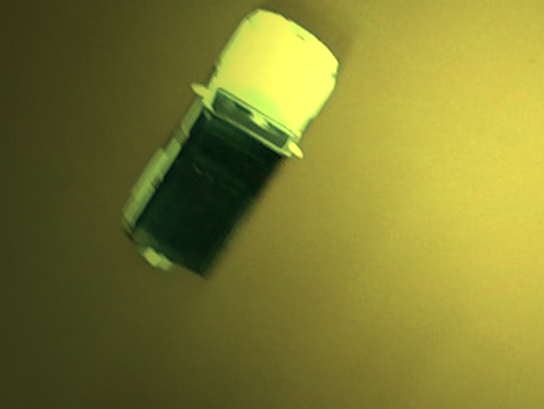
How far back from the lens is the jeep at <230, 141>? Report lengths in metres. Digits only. 0.338
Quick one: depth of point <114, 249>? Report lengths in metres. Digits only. 0.390
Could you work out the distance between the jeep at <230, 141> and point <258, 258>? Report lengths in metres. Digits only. 0.081
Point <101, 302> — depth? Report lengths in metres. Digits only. 0.398
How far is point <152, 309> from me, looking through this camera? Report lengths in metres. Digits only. 0.401
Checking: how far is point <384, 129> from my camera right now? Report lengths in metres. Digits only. 0.374
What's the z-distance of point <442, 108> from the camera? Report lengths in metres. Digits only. 0.371
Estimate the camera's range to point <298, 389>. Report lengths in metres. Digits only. 0.418
